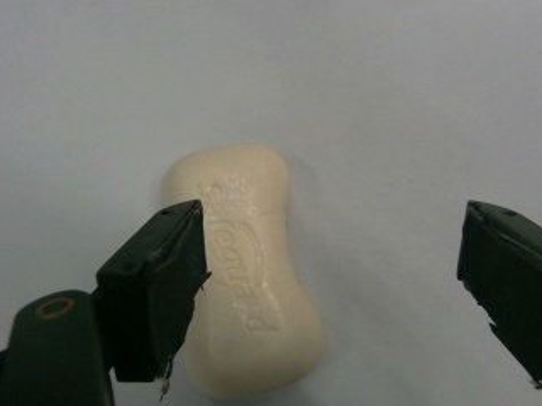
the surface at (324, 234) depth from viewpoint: 6.4 inches
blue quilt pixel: No blue quilt visible
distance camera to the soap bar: 5.0 inches
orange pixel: Orange not found
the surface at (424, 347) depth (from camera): 5.9 inches
